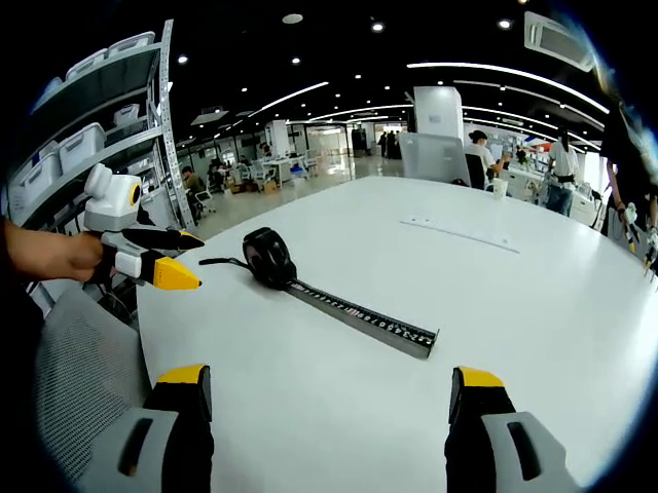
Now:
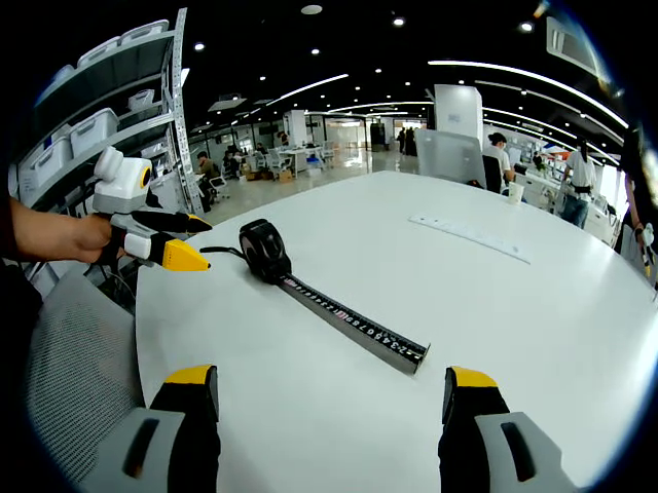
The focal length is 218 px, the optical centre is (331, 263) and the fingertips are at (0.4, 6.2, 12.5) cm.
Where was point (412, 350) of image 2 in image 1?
[423, 337]
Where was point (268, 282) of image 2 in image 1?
[275, 288]
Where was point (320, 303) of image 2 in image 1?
[330, 303]
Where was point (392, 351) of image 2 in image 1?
[404, 339]
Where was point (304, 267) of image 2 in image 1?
[308, 272]
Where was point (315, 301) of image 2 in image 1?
[325, 302]
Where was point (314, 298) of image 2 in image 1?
[323, 299]
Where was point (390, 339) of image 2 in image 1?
[401, 329]
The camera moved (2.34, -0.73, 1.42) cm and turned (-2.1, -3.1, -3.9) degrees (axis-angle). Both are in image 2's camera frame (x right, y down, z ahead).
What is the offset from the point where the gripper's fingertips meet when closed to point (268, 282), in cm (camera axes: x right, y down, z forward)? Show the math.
Match in image 1: (275, 288)
Lens distortion: small
Corrected for the turn = (275, 288) rotated by (2.1, 3.1, 3.9) degrees = (286, 276)
Parallax in x = 286 − 268 = 18 px
Pixels from centre = 286 − 331 = -45 px
Depth = (focal length × move right − pixels from centre × move ahead) / parallax = (218 × 2.34 − (-45) × 1.42) / 18 = (510.12 − (-63.9)) / 18 = 574.02 / 18 = 31.9 cm
Right of the camera ≈ -9.5 cm
Down from the camera ≈ 3.0 cm
Offset = (right, down, depth) − fingertips = (-9.5, 3.0, 31.9) − (0.4, 6.2, 12.5) = (-9.9, -3.2, 19.4) cm
If I closed now, would that point be between the fingertips? no
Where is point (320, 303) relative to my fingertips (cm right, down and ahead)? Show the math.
Match in image 1: (330, 303)
Lens distortion: small
Corrected for the turn = (330, 303) rotated by (2.1, 3.1, 3.9) degrees = (339, 295)
Parallax in x = 339 − 320 = 19 px
Pixels from centre = 339 − 331 = 8 px
Depth = (focal length × move right − pixels from centre × move ahead) / parallax = (218 × 2.34 − 8 × 1.42) / 19 = (510.12 − 11.36) / 19 = 498.76 / 19 = 26.3 cm
Right of the camera ≈ -1.4 cm
Down from the camera ≈ 5.0 cm
Offset = (right, down, depth) − fingertips = (-1.4, 5.0, 26.3) − (0.4, 6.2, 12.5) = (-1.8, -1.2, 13.8) cm
If I closed now, would that point be between the fingertips? no
